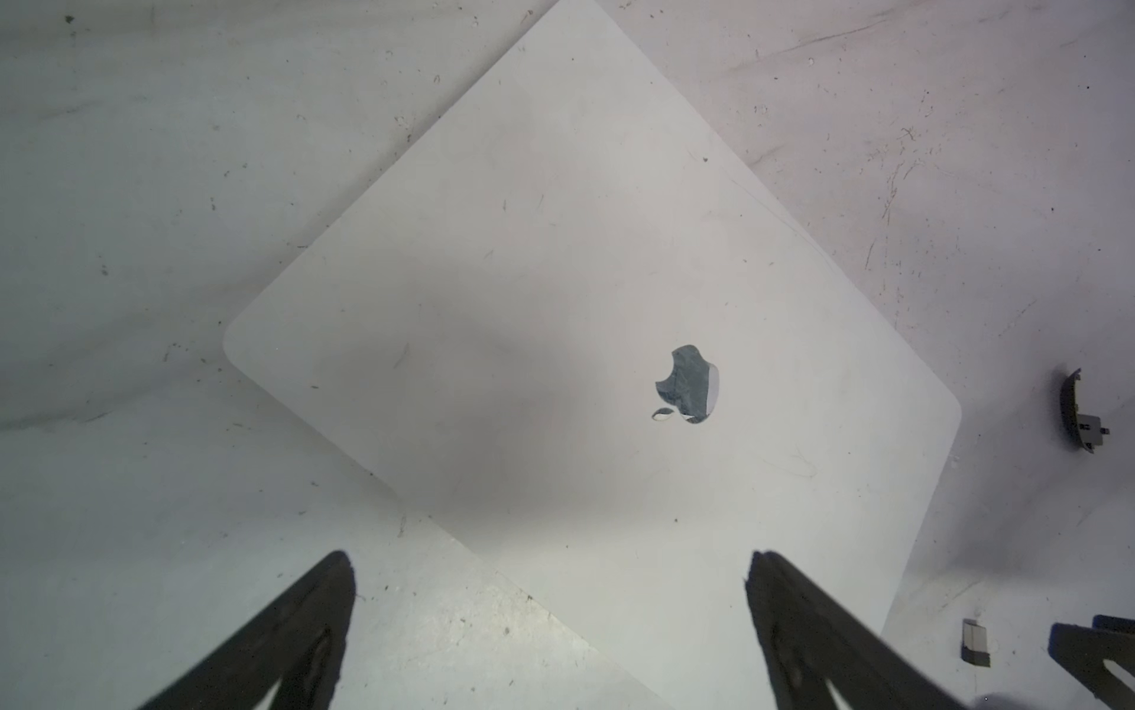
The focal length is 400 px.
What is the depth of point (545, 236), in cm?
17.1
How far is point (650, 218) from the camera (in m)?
0.186
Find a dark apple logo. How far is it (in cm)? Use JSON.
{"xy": [687, 390], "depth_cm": 18.1}
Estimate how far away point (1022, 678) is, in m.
0.240
